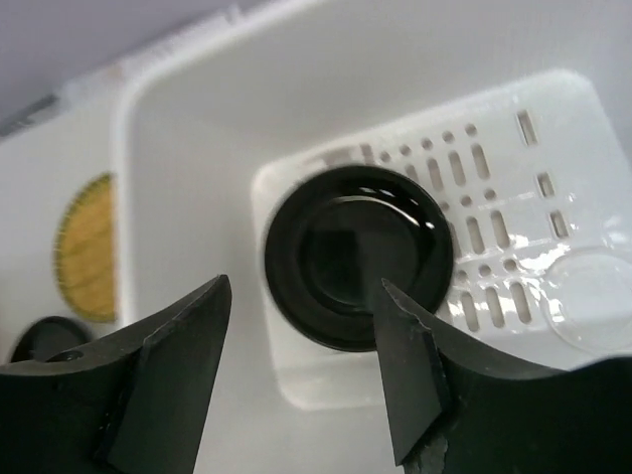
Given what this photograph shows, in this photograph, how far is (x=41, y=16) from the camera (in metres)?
0.473

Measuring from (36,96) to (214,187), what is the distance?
461 millimetres

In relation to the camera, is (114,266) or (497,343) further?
(114,266)

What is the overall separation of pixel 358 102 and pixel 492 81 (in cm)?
10.7

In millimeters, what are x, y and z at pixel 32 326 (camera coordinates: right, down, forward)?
(-357, 113, 490)

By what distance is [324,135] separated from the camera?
0.359 m

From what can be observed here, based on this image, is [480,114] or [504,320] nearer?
[504,320]

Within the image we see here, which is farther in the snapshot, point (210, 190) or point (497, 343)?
point (210, 190)

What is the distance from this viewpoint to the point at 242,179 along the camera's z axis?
1.223 ft

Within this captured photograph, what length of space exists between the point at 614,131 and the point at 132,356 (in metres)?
0.339

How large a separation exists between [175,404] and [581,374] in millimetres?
85

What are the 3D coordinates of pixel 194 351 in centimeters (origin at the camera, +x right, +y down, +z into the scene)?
(-3.3, 3.1, 10.6)

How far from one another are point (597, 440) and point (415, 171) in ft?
1.022

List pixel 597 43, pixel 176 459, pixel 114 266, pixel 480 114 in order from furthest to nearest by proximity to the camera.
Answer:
pixel 114 266 > pixel 480 114 > pixel 597 43 > pixel 176 459

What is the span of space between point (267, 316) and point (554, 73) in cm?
30.8

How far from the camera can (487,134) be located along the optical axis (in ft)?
1.036

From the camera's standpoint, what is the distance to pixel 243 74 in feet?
0.899

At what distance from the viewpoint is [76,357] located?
0.238ft

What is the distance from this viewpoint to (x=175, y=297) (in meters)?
0.269

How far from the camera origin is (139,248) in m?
0.254

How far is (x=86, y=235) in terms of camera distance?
1.579 ft

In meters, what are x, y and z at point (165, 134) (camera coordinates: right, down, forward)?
(-0.111, -0.075, 0.290)

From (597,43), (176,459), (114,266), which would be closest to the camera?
(176,459)
